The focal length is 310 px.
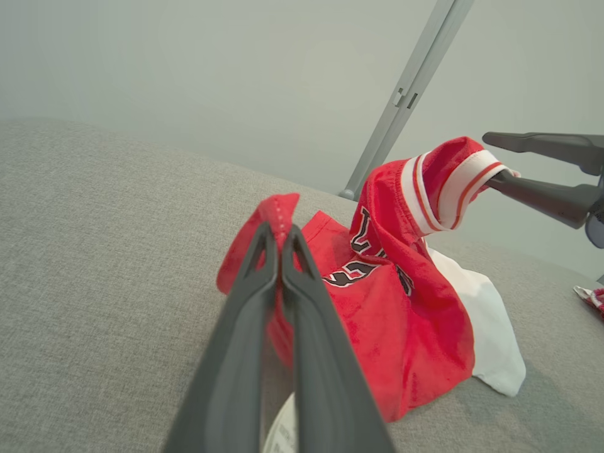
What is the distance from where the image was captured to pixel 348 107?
65.8 cm

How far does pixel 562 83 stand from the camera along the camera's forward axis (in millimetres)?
675

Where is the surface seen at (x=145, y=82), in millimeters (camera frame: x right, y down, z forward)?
(-321, -299, 590)

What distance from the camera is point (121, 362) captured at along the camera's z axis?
0.168m

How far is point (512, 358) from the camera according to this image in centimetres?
26.9

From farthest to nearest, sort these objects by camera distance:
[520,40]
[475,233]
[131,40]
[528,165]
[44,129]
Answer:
[475,233] > [528,165] > [520,40] > [131,40] > [44,129]

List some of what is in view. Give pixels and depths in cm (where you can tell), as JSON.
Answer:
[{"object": "garment", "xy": [408, 314]}, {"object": "grey cushion", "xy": [24, 251], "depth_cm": 19.4}]

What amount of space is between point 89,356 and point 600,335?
0.532m

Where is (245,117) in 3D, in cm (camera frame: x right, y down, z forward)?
(-12.2, -23.7, 65.2)

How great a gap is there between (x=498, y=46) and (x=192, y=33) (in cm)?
59.9

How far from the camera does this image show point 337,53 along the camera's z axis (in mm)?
594

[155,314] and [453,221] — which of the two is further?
[453,221]

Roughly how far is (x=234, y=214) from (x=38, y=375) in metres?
0.199

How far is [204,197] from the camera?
0.314m

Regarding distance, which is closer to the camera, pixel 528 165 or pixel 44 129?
pixel 44 129

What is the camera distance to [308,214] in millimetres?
370

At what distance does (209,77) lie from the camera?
59.6 centimetres

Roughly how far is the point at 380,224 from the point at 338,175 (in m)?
0.494
